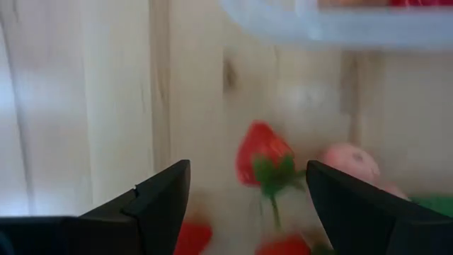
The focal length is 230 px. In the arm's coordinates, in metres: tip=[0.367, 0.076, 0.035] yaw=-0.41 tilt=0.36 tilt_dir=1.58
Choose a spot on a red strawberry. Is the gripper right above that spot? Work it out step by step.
Red strawberry: pixel (263, 144)
Spot straight below the gripper: (252, 161)
Gap right in the picture ≈ 0.007 m
Gap up in the picture ≈ 0.009 m
Picture right, in the arm's axes = (cos(yaw), sin(yaw)) = (cos(-0.41), sin(-0.41)) = (0.917, -0.399)
Picture up, in the arm's axes = (-sin(yaw), cos(yaw)) = (0.399, 0.917)
Move = gap right × picture right + gap up × picture up = 0.007 × (0.917, -0.399) + 0.009 × (0.399, 0.917) = (0.010, 0.005) m
Goal = tip + move = (0.367, 0.076) + (0.010, 0.005) = (0.377, 0.081) m
Length of the move = √(0.010² + 0.005²) = 0.011 m
Lined up (within 0.02 m)? 0.011 < 0.02, so yes
